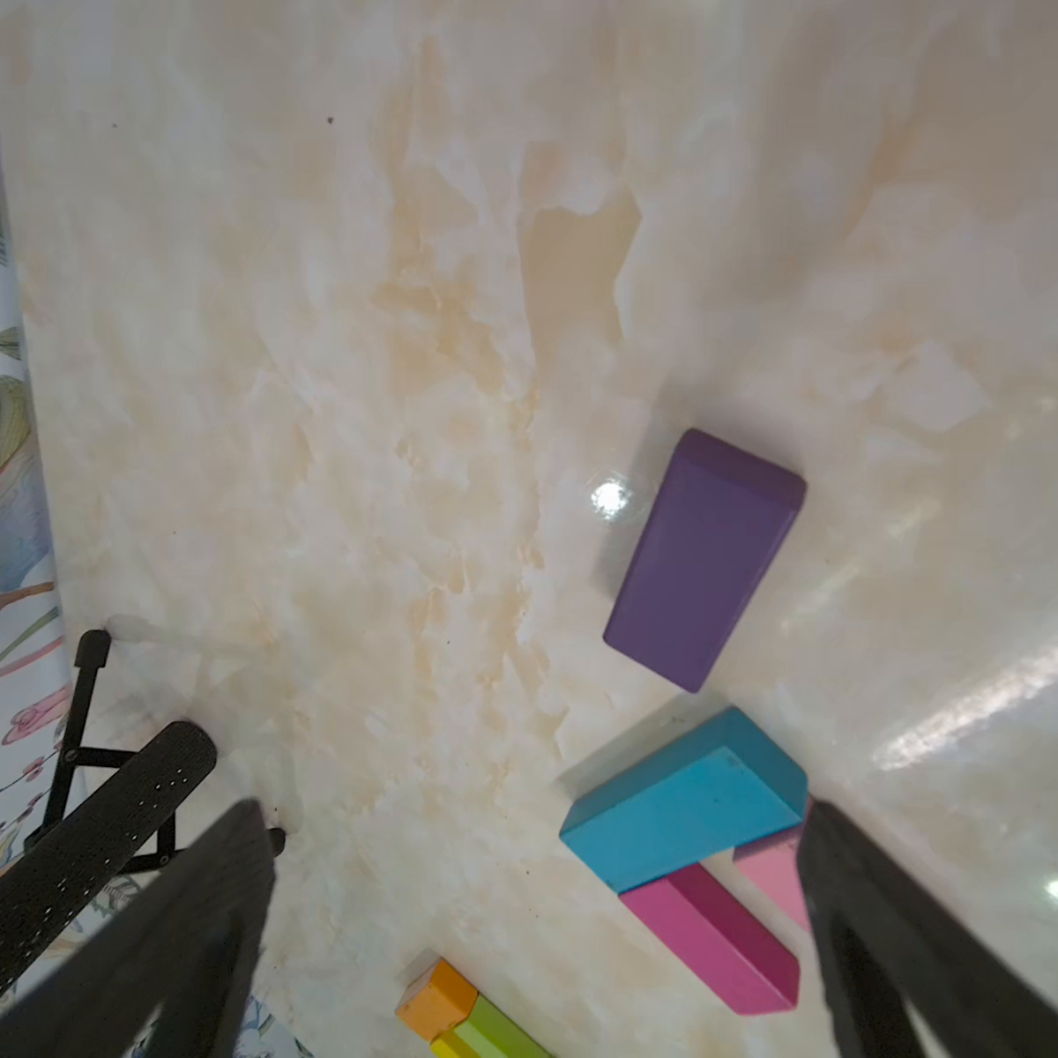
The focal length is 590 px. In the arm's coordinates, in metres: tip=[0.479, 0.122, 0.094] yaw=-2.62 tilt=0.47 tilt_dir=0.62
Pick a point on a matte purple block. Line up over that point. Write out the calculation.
Matte purple block: pixel (730, 501)
Spot straight below the gripper: (674, 601)
Gap right in the image ≈ 0.010 m
Gap up in the image ≈ 0.029 m
Image right, in the arm's axes = (cos(yaw), sin(yaw)) = (cos(-2.62), sin(-2.62)) = (-0.867, -0.498)
Image up, in the arm's axes = (-sin(yaw), cos(yaw)) = (0.498, -0.867)
Move = gap right × image right + gap up × image up = 0.010 × (-0.867, -0.498) + 0.029 × (0.498, -0.867) = (0.006, -0.030) m
Goal = tip + move = (0.479, 0.122) + (0.006, -0.030) = (0.485, 0.092) m
Distance to move = √(0.006² + (-0.030)²) = 0.031 m
Lined up before moving (within 0.02 m)? 0.031 ≥ 0.02, so no
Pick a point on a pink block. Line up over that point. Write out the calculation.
Pink block: pixel (695, 916)
Spot straight below the gripper: (674, 601)
Gap right in the image ≈ 0.020 m
Gap up in the image ≈ -0.119 m
Image right, in the arm's axes = (cos(yaw), sin(yaw)) = (cos(-2.62), sin(-2.62)) = (-0.867, -0.498)
Image up, in the arm's axes = (-sin(yaw), cos(yaw)) = (0.498, -0.867)
Move = gap right × image right + gap up × image up = 0.020 × (-0.867, -0.498) + (-0.119) × (0.498, -0.867) = (-0.077, 0.093) m
Goal = tip + move = (0.479, 0.122) + (-0.077, 0.093) = (0.402, 0.215) m
Distance to move = √((-0.077)² + 0.093²) = 0.121 m
Lined up before moving (within 0.02 m)? 0.121 ≥ 0.02, so no
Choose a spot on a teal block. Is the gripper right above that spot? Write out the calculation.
Teal block: pixel (718, 791)
Spot straight below the gripper: (674, 601)
Gap right in the image ≈ 0.019 m
Gap up in the image ≈ -0.057 m
Image right, in the arm's axes = (cos(yaw), sin(yaw)) = (cos(-2.62), sin(-2.62)) = (-0.867, -0.498)
Image up, in the arm's axes = (-sin(yaw), cos(yaw)) = (0.498, -0.867)
Move = gap right × image right + gap up × image up = 0.019 × (-0.867, -0.498) + (-0.057) × (0.498, -0.867) = (-0.045, 0.040) m
Goal = tip + move = (0.479, 0.122) + (-0.045, 0.040) = (0.434, 0.162) m
Distance to move = √((-0.045)² + 0.040²) = 0.060 m
Lined up (within 0.02 m)? 0.060 ≥ 0.02, so no
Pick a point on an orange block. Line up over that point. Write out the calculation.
Orange block: pixel (435, 1004)
Spot straight below the gripper: (674, 601)
Gap right in the image ≈ -0.107 m
Gap up in the image ≈ -0.315 m
Image right, in the arm's axes = (cos(yaw), sin(yaw)) = (cos(-2.62), sin(-2.62)) = (-0.867, -0.498)
Image up, in the arm's axes = (-sin(yaw), cos(yaw)) = (0.498, -0.867)
Move = gap right × image right + gap up × image up = -0.107 × (-0.867, -0.498) + (-0.315) × (0.498, -0.867) = (-0.064, 0.326) m
Goal = tip + move = (0.479, 0.122) + (-0.064, 0.326) = (0.415, 0.448) m
Distance to move = √((-0.064)² + 0.326²) = 0.332 m
Lined up before moving (within 0.02 m)? 0.332 ≥ 0.02, so no
